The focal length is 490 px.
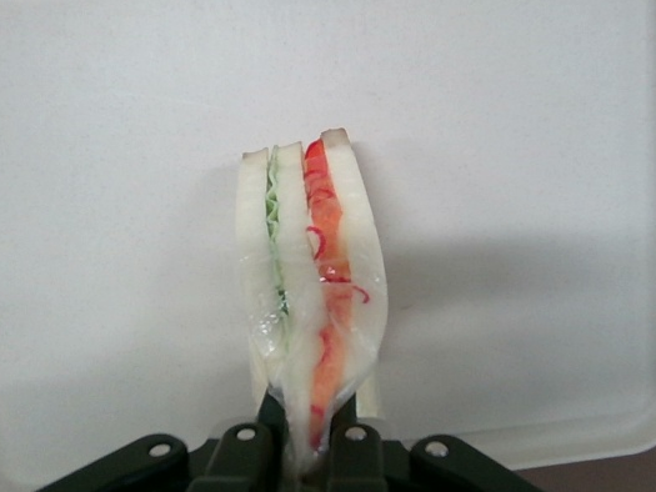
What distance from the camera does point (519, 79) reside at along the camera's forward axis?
0.749 feet

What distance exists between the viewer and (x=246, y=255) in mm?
174

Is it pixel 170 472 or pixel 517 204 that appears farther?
pixel 517 204

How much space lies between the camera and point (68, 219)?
238 millimetres

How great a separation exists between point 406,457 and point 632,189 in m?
0.198

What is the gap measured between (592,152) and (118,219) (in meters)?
0.235

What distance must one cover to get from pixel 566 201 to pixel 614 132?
0.041m

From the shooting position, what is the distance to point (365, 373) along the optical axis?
145mm

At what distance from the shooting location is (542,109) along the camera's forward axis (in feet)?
0.756

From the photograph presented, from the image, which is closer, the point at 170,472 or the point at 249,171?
the point at 170,472

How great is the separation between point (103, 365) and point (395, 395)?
0.491 feet

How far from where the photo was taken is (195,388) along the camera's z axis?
0.826ft

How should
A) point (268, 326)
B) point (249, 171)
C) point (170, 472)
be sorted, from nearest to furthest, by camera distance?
point (170, 472) → point (268, 326) → point (249, 171)

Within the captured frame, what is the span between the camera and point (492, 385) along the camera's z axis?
25.2 cm

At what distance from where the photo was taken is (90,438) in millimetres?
255

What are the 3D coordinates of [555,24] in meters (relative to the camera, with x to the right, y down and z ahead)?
(0.109, -0.106, 0.224)

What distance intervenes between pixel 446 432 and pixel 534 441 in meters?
0.049

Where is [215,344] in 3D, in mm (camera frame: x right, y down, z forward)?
(-57, 50, 248)

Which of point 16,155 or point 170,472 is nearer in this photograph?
point 170,472

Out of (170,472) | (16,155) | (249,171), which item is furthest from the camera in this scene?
(16,155)

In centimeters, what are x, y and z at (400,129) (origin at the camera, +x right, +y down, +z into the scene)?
(3.5, -5.6, 23.2)

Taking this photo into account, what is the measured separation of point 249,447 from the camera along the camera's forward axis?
0.372 ft

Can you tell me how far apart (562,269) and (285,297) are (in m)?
0.159
